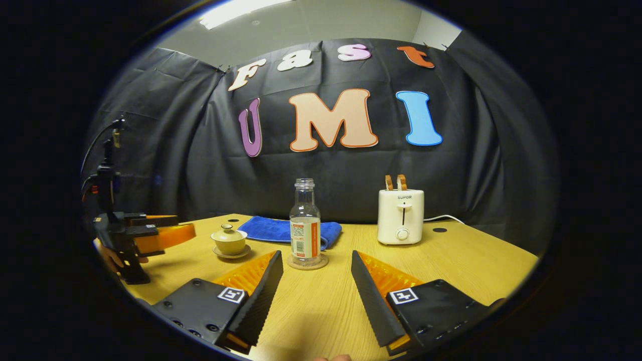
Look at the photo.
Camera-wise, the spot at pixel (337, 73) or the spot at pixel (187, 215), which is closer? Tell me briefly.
The spot at pixel (337, 73) sits closer.

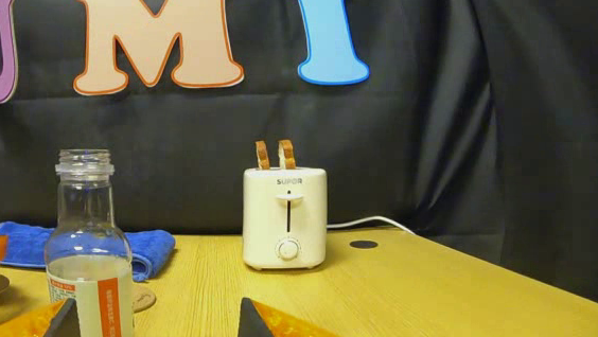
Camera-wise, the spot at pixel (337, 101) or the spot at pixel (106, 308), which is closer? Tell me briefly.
The spot at pixel (106, 308) sits closer.

